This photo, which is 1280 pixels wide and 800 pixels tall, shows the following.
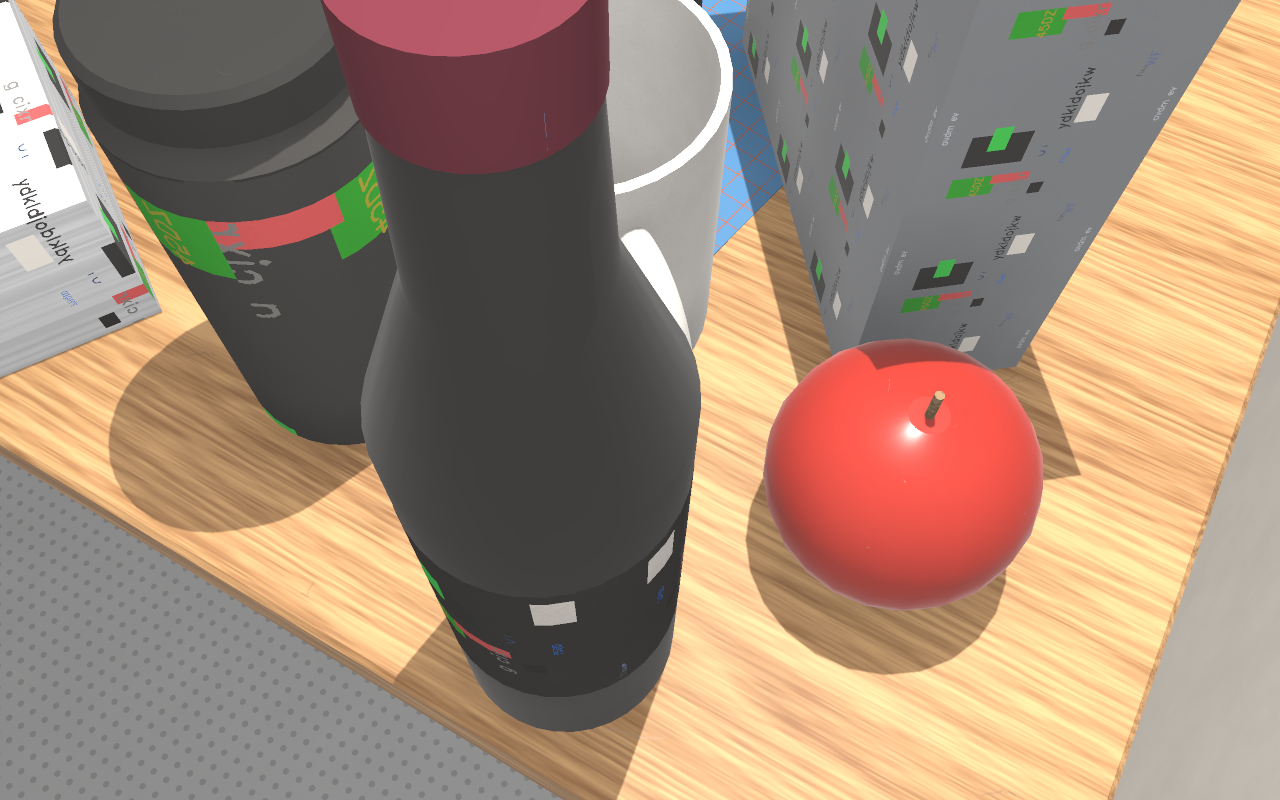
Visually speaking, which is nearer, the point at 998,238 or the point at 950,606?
the point at 998,238

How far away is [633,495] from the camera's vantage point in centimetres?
17.9

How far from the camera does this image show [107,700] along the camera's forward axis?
96.0cm

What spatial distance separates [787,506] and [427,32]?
200 mm

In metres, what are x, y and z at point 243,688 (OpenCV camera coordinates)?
(-0.351, 0.255, 0.966)

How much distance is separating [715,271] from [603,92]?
0.253m

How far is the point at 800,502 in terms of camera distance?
0.918 feet

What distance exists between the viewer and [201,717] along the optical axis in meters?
0.953

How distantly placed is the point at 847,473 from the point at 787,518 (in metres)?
0.025

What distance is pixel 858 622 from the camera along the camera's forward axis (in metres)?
0.315

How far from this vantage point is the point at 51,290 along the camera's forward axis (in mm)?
333

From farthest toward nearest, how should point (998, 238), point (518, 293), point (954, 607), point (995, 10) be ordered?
point (954, 607)
point (998, 238)
point (995, 10)
point (518, 293)

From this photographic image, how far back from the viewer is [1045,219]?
28.4 cm

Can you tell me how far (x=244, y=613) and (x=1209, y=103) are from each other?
0.878 meters

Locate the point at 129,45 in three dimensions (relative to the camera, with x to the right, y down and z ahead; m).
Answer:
(-0.102, -0.071, 0.217)

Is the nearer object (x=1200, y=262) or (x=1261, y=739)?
(x=1200, y=262)

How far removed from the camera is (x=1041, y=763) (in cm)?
29.7

